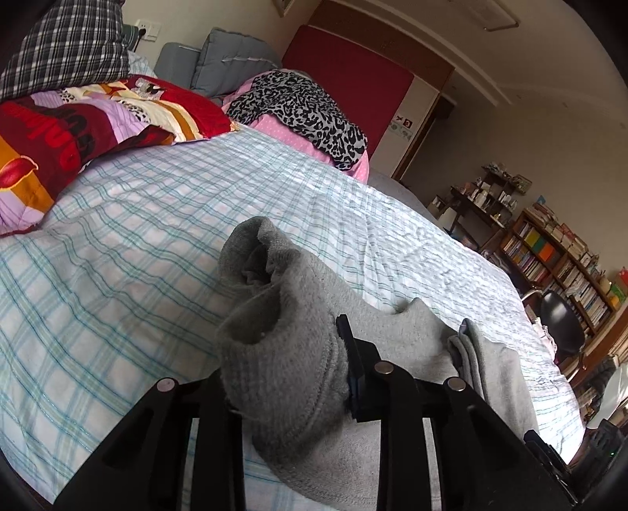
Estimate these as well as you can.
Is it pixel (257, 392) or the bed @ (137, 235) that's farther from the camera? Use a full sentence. Comparing how far pixel (257, 392) and the bed @ (137, 235) are from the camera, the farther is the bed @ (137, 235).
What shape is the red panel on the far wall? Roughly rectangular.
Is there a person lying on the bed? No, nobody is on it.
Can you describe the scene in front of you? You are over a bed with a plaid sheet, with a grey piece of fabric bunched up between your black gripper fingers. Colorful and patterned bedding lies at the far side of the bed. In the background there is a bookshelf full of books, a dark chair and a red panel on the wall.
